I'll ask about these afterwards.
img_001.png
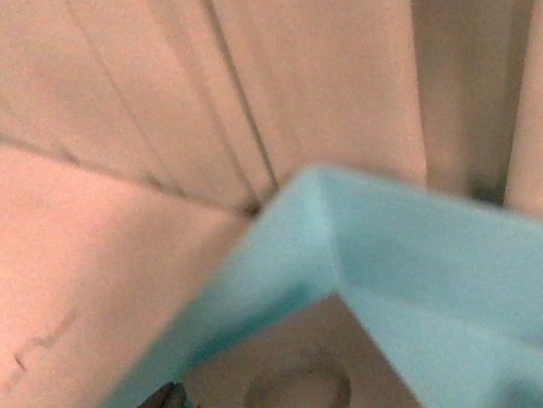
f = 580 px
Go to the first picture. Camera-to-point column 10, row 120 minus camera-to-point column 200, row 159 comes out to 12.4 cm.
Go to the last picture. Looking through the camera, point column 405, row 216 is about 33.1 cm away.
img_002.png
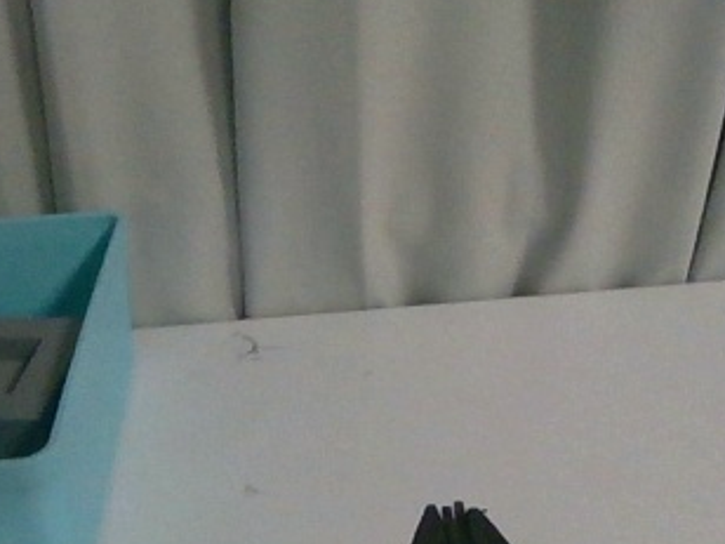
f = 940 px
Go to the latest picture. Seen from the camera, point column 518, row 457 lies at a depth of 53.5 cm.
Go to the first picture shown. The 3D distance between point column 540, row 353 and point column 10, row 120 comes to 48.5 cm.
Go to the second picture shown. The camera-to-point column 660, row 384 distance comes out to 59.6 cm.
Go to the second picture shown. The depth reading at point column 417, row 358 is 62.3 cm.
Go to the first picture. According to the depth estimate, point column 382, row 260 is 36.7 cm from the camera.
